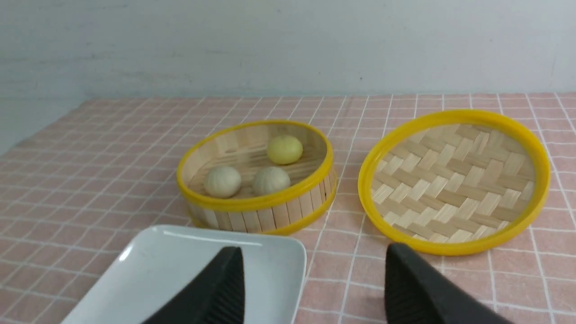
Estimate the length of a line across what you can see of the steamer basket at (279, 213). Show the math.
Physical size ~ 22.1 cm
Edges: (177, 177), (335, 177)
Size in the image = 335 - 177 = 158 px
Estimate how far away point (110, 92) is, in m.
1.092
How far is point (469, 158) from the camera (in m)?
0.536
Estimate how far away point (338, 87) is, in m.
0.866
